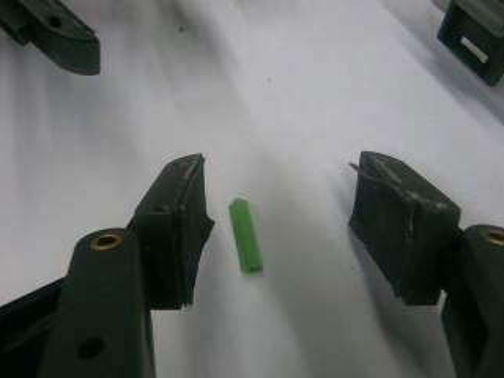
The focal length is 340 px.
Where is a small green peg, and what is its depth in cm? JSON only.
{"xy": [248, 235], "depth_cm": 10.9}
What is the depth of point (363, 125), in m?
0.12
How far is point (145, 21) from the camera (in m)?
0.19
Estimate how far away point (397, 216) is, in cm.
7.3
